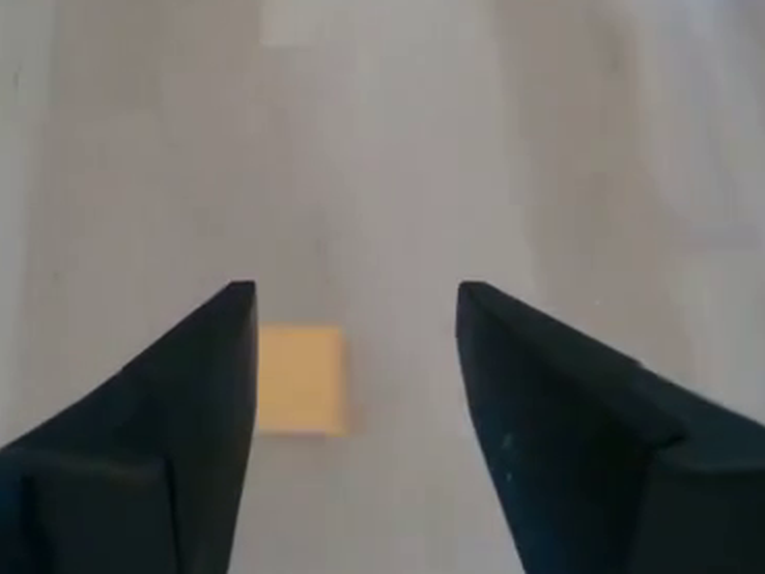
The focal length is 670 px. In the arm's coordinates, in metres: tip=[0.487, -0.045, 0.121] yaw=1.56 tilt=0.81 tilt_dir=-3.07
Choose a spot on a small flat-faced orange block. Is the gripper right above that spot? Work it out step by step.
Small flat-faced orange block: at (303, 378)
Going straight down, the gripper lands at: (354, 429)
Error right in the image ≈ -0.016 m
Error up in the image ≈ 0.016 m
Image right, in the arm's axes = (cos(yaw), sin(yaw)) = (cos(1.56), sin(1.56)) = (0.011, 1.000)
Image up, in the arm's axes = (-sin(yaw), cos(yaw)) = (-1.000, 0.011)
Move = error right × image right + error up × image up = -0.016 × (0.011, 1.000) + 0.016 × (-1.000, 0.011) = (-0.016, -0.016) m
New position = tip + move = (0.487, -0.045) + (-0.016, -0.016) = (0.471, -0.061) m
Length of the move = √((-0.016)² + (-0.016)²) = 0.023 m
Lined up (within 0.02 m)? 0.023 ≥ 0.02, so no
